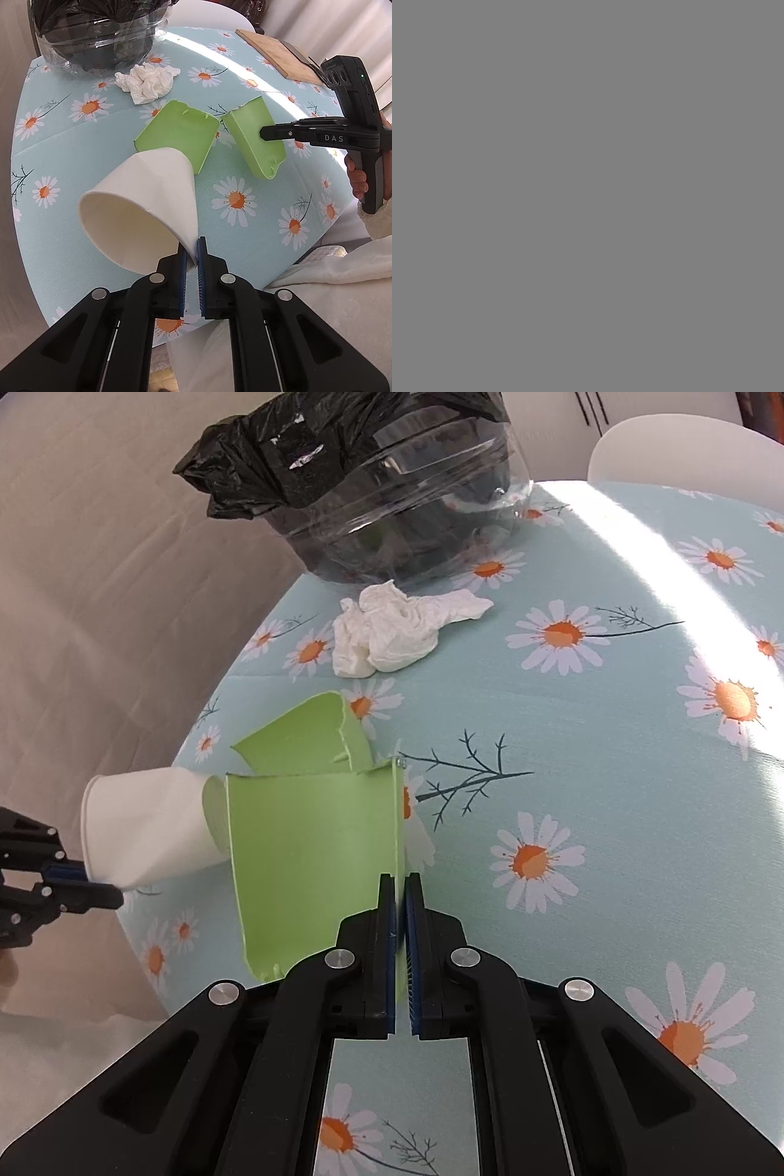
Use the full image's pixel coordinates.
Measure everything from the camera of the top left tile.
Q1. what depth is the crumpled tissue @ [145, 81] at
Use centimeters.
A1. 21.2 cm

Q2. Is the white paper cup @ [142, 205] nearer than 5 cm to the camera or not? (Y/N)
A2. N

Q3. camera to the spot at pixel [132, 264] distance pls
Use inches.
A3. 5.4 in

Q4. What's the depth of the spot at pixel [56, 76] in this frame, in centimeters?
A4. 21.5 cm

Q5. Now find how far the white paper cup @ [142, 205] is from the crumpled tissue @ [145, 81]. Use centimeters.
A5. 20.3 cm

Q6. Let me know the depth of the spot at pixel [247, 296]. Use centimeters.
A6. 6.5 cm

